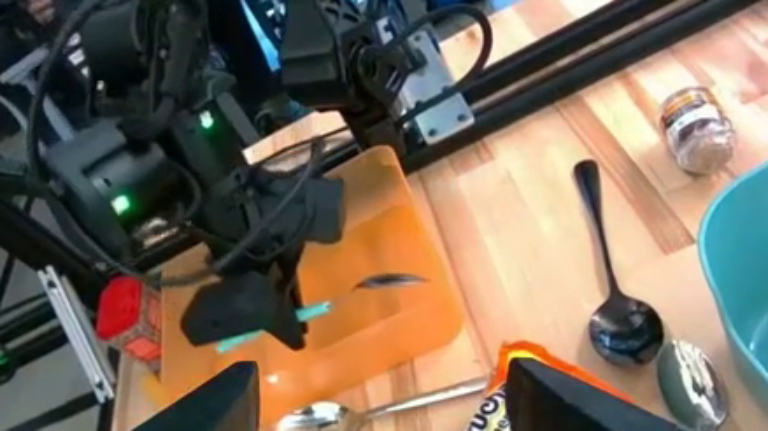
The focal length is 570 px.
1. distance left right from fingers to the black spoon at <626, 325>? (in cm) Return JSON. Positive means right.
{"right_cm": 17.5}
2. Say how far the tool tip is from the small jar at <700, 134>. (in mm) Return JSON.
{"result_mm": 403}
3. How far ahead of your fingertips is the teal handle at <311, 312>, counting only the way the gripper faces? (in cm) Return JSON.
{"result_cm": 34.3}
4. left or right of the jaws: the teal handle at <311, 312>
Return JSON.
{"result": "left"}
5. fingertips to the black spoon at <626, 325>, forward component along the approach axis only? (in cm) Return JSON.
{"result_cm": 24.5}
